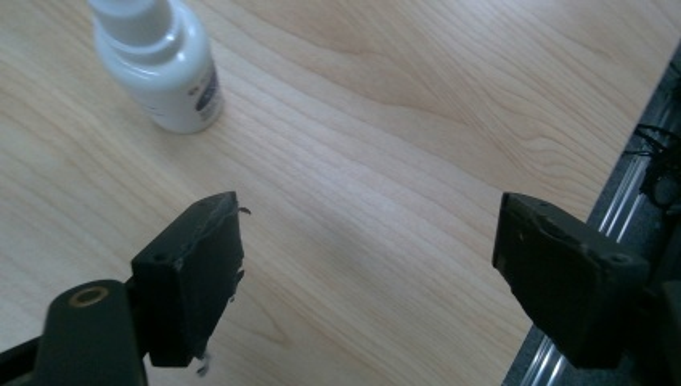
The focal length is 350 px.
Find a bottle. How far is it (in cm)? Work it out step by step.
Location: (164, 68)
Edges: (110, 71), (213, 56)
Span in the image = √((213 − 110)² + (71 − 56)²) = 104 px
Physical span ≈ 2.8 cm
Distance from the camera = focal length × physical span / span in the image = 350 × 2.8 / 104 = 9.4 cm
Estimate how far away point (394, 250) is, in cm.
16.2
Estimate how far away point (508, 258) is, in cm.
8.9
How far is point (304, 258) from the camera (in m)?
0.153
